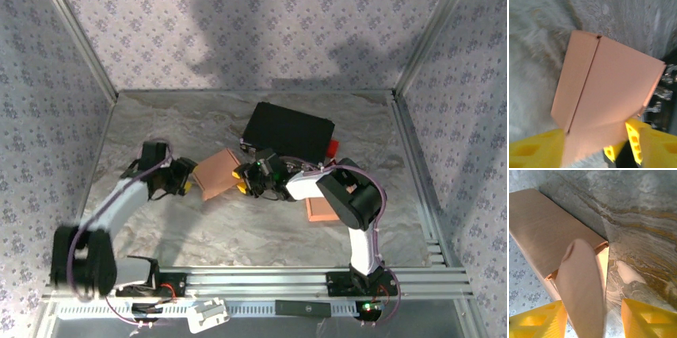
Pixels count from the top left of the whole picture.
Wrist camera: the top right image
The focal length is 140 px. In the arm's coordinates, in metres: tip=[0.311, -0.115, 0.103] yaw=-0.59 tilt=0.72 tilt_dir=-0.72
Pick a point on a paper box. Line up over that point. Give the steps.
Paper box: at (607, 87)
Going straight down, the gripper lands at: (548, 85)
Offset right in the picture ≈ 0.048 m
Offset up in the picture ≈ -0.002 m
Picture right, in the arm's axes = (cos(yaw), sin(yaw)) = (cos(-0.59), sin(-0.59)) = (0.831, -0.556)
Picture up, in the arm's axes = (-sin(yaw), cos(yaw)) = (0.556, 0.831)
Move = offset right × picture right + offset up × picture up = 0.048 × (0.831, -0.556) + (-0.002) × (0.556, 0.831) = (0.039, -0.028) m
New position = tip + move = (0.311, -0.115) + (0.039, -0.028) = (0.350, -0.143) m
Distance to move = √(0.039² + (-0.028)²) = 0.048 m
Lined up before moving (within 0.02 m)? 0.048 ≥ 0.02, so no
